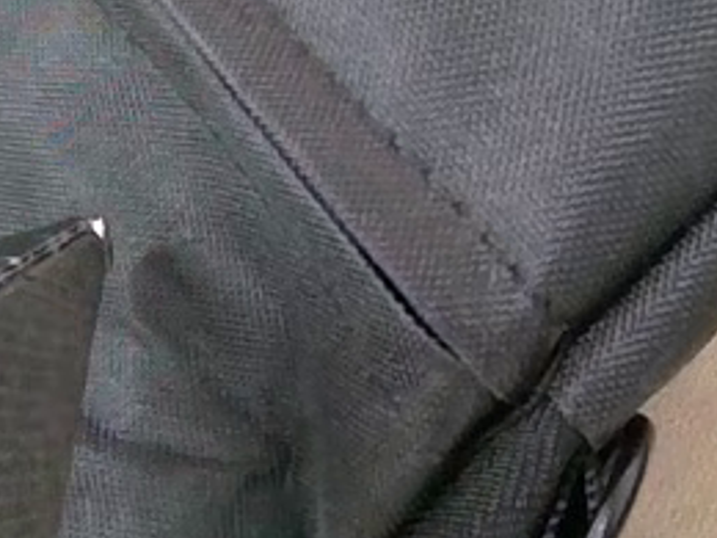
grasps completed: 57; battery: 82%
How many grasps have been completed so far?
So far, 57 grasps have been completed.
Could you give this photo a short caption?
Close-up of stitched woven material
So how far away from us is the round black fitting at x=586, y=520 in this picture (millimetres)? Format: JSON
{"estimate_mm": 101}
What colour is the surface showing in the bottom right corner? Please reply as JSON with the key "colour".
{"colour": "tan"}
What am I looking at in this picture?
It's a close view of dark grey woven fabric with a stitched diagonal seam, a shiny black piece at the lower right and a dark gripper finger at the left edge.
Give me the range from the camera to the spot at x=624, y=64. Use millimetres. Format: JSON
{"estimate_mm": 92}
